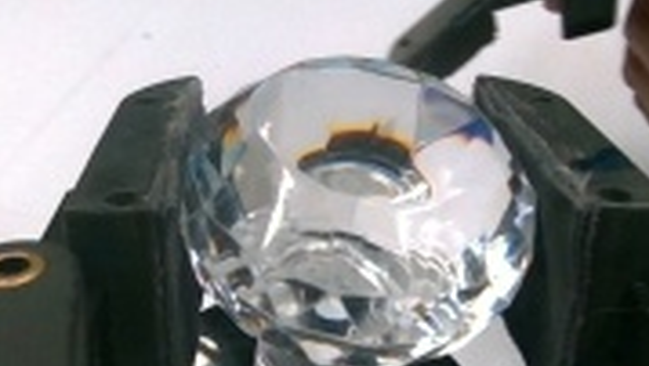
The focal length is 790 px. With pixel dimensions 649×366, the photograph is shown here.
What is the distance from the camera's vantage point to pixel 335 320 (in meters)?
0.075

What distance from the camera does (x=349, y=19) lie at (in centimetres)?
46.0

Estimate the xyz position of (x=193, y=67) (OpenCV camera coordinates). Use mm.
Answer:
(-72, -64, 432)

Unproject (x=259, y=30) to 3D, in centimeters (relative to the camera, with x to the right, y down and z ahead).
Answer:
(-3.8, -8.8, 45.7)

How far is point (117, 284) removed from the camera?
76 millimetres

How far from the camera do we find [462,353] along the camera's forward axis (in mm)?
281

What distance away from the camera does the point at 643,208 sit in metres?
0.075

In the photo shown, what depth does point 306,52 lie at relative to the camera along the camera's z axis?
43.6cm

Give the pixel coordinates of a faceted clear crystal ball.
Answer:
[353, 204]

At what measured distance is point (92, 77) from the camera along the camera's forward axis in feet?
1.407

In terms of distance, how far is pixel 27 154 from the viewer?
14.94 inches
